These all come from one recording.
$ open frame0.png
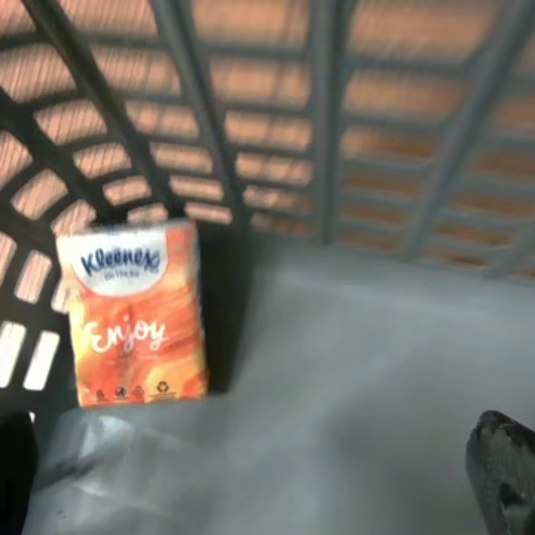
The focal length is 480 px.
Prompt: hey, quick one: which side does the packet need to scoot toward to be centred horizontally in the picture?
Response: right

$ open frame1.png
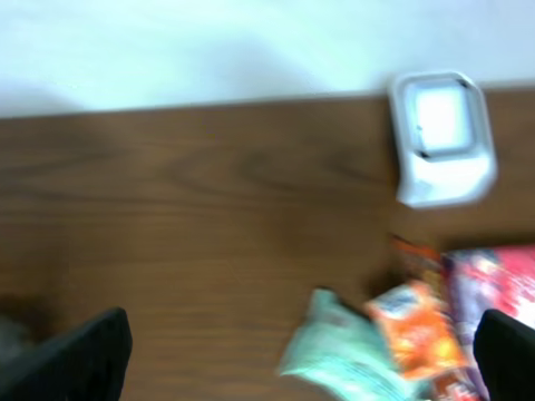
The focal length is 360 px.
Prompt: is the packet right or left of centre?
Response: right

